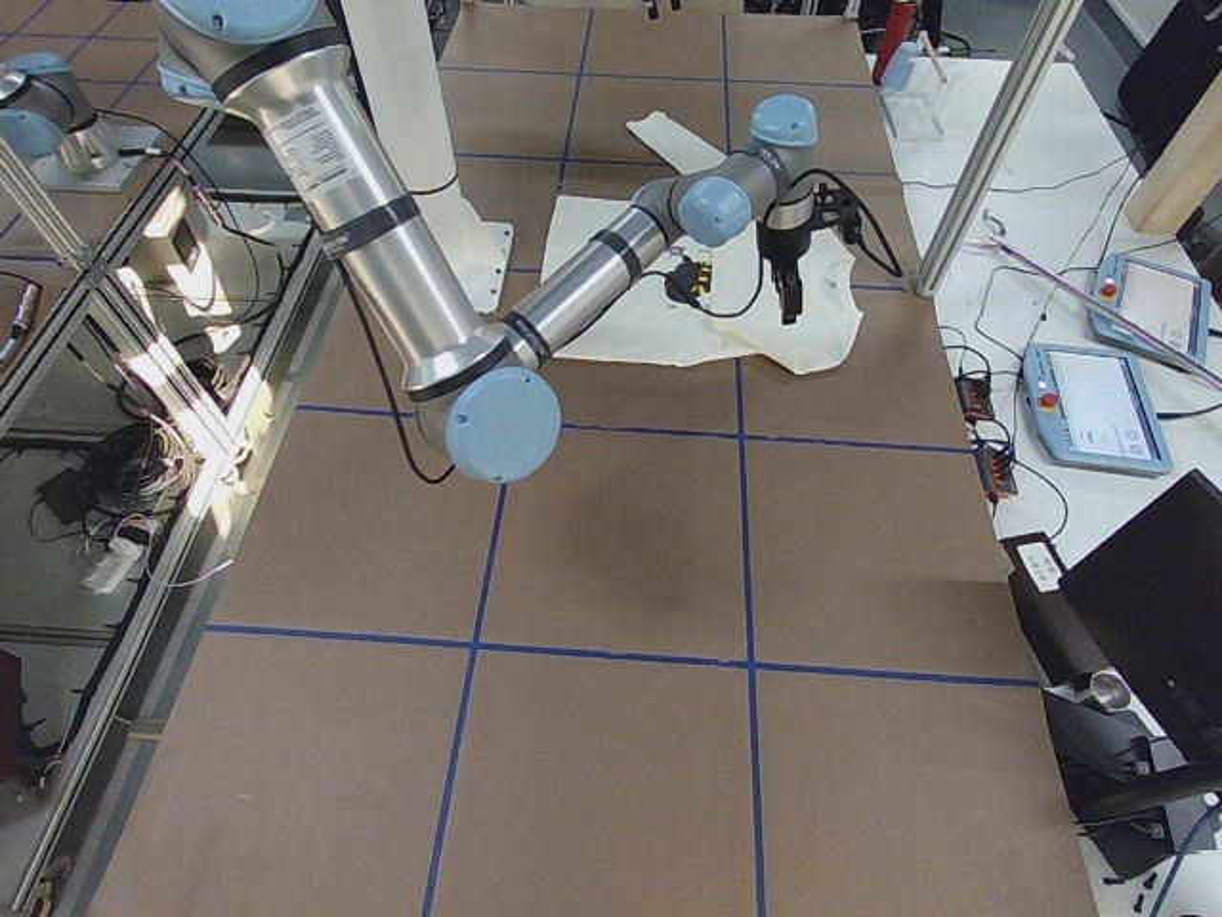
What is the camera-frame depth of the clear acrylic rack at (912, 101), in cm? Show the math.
Opposite edges: (912, 60), (912, 142)
True span ≈ 21.4 cm
Span in pixels = 142 - 60 = 82 px
Focal length ≈ 710 px
Depth = focal length * true span / span in pixels = 710 * 21.4 / 82 = 185.3 cm
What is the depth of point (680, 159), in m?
1.71
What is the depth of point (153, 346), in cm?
173.8
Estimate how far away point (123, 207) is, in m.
1.64
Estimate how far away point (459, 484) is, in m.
1.18
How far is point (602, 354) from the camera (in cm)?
133.9
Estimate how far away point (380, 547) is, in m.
1.11
